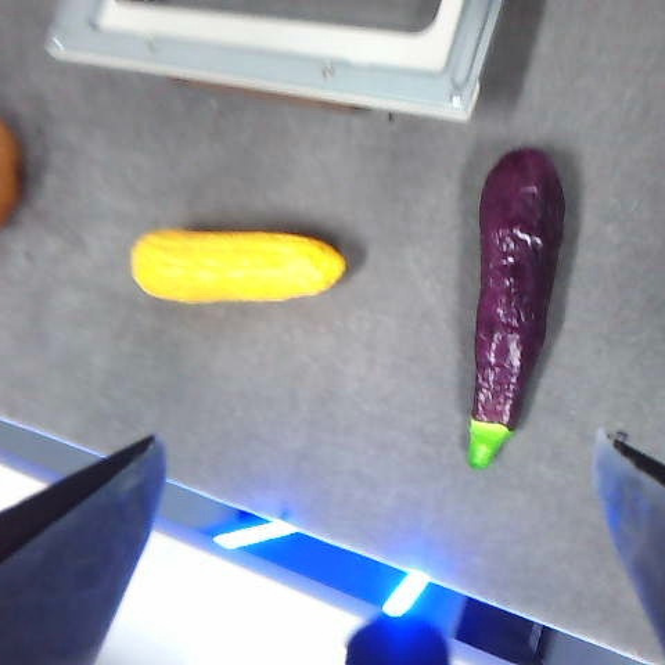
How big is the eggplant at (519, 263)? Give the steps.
Physical size ≈ 15.0 cm
Opposite edges: (511, 436), (525, 148)
Size in the image = √((525 - 511)² + (436 - 148)²) = 288 px
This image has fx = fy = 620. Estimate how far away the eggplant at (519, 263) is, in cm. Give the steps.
Distance from the camera = focal length · physical size / size in the image = 620 · 15.0 / 288 = 32.3 cm
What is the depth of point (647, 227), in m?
0.330
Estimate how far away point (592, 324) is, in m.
0.334
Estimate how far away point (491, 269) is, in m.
0.316
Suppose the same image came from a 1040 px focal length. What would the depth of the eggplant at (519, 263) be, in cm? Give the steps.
Distance from the camera = focal length · physical size / size in the image = 1040 · 15.0 / 288 = 54.2 cm
